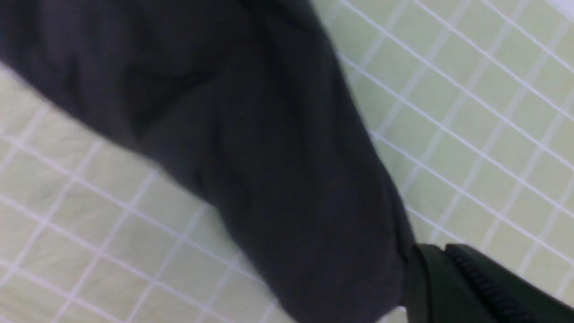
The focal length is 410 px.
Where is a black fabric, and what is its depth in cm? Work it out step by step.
Pixel: (202, 80)
Opposite edges: (175, 178), (316, 18)
Apparent span = √((316 - 175)² + (178 - 18)²) = 213 px
True span ≈ 16.2 cm
Depth = focal length · true span / apparent span = 410 · 16.2 / 213 = 31.2 cm
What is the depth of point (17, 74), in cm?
29.8
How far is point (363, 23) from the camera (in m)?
0.35
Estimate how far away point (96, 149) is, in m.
0.32
